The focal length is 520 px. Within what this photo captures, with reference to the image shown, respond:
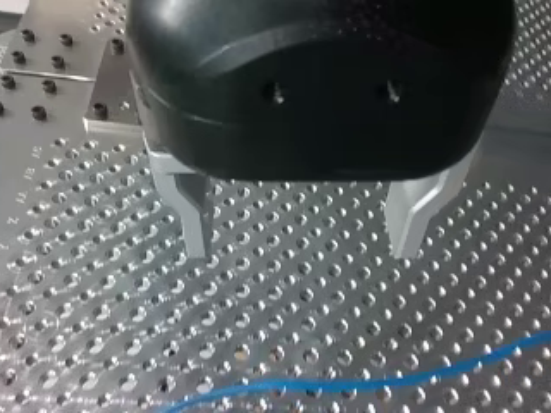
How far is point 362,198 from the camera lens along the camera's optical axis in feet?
1.26

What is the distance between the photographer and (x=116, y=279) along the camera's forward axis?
0.31m

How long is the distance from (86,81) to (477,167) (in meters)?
0.32

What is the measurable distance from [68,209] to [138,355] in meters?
0.11

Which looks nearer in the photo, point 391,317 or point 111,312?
point 111,312

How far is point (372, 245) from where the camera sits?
35.7cm

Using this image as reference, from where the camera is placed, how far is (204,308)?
1.001ft

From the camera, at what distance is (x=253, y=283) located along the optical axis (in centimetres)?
32.3

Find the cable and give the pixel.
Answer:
[410, 377]

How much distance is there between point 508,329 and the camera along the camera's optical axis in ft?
1.10

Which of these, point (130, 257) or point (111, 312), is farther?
point (130, 257)

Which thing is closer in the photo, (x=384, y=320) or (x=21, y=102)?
(x=384, y=320)

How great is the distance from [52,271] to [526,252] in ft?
1.04

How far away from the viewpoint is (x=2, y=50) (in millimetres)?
443

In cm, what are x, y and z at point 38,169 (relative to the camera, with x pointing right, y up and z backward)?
(-15.8, 2.5, -34.8)

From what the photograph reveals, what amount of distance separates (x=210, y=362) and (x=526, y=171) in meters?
0.30

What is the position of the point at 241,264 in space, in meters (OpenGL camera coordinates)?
(-0.022, -0.037, -0.334)

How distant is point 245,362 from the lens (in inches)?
11.40
